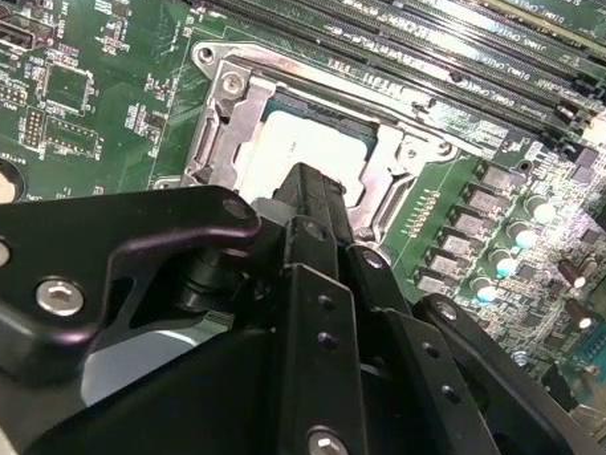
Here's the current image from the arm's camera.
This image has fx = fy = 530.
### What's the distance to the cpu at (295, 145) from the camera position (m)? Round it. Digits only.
0.19

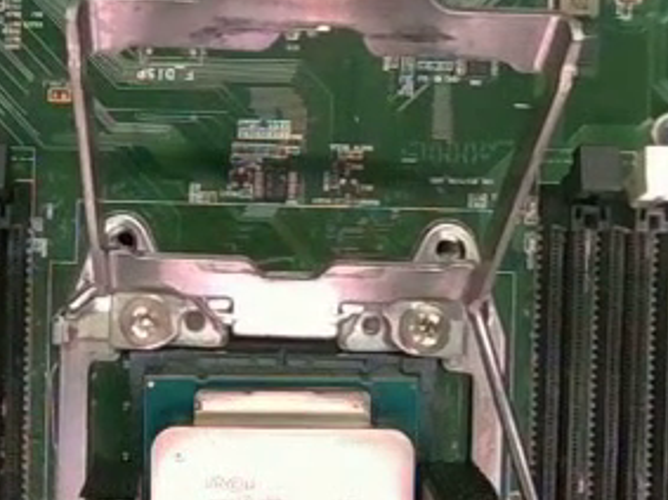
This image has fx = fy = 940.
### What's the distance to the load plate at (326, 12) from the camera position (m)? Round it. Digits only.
0.16

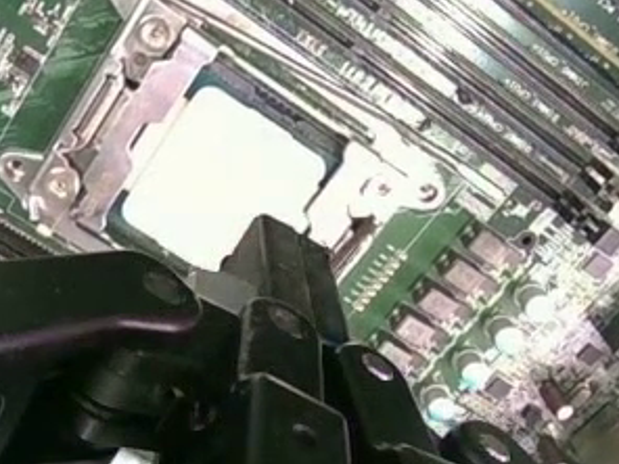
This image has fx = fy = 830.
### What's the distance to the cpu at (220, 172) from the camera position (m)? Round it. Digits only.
0.21

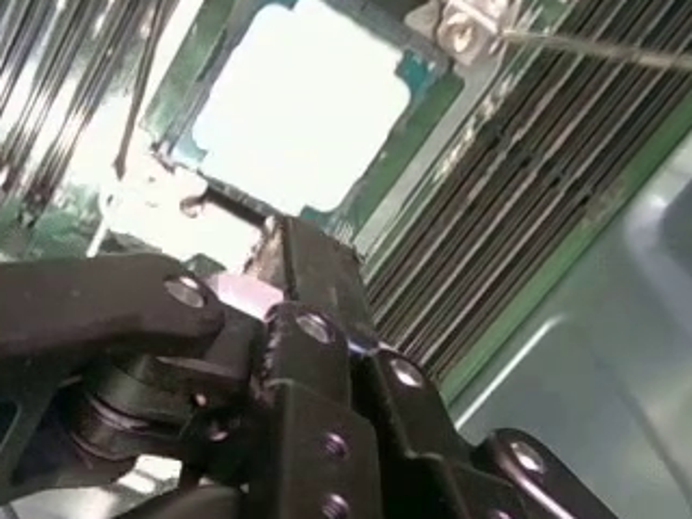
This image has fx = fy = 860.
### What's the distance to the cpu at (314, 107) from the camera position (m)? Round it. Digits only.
0.21

